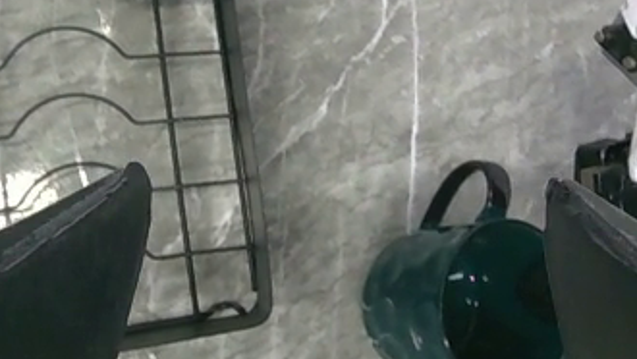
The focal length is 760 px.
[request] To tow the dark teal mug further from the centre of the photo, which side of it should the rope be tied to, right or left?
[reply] right
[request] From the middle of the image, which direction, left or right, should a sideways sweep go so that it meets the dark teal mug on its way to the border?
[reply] right
